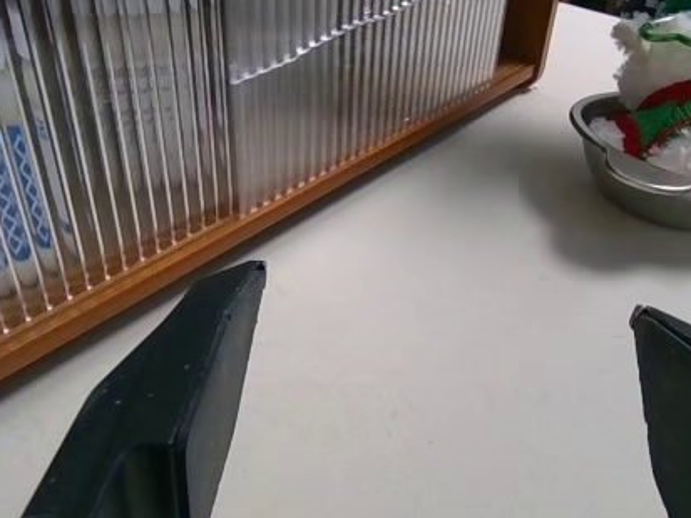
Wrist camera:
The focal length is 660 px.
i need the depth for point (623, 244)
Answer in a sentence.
The camera is 339 mm from point (623, 244).
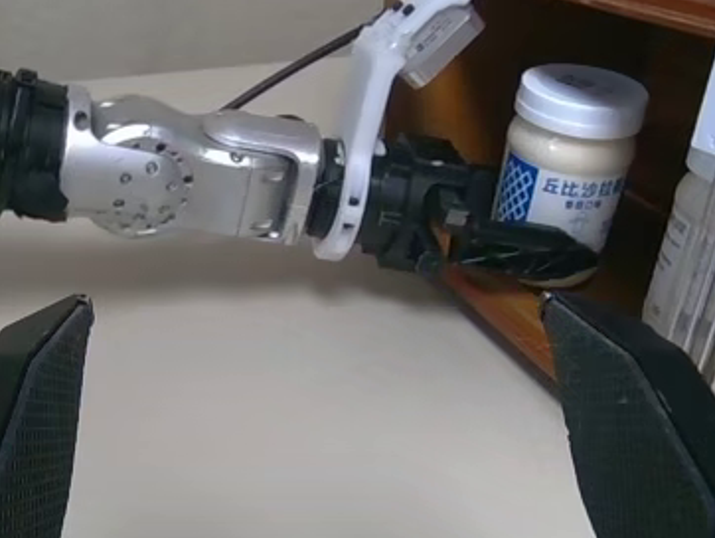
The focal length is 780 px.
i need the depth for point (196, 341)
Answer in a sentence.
The camera is 383 mm from point (196, 341).
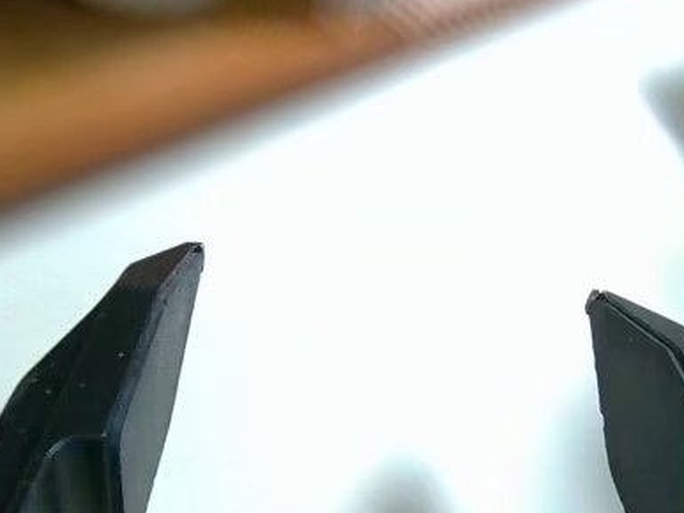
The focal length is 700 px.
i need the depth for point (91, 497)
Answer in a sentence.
The camera is 72 mm from point (91, 497).
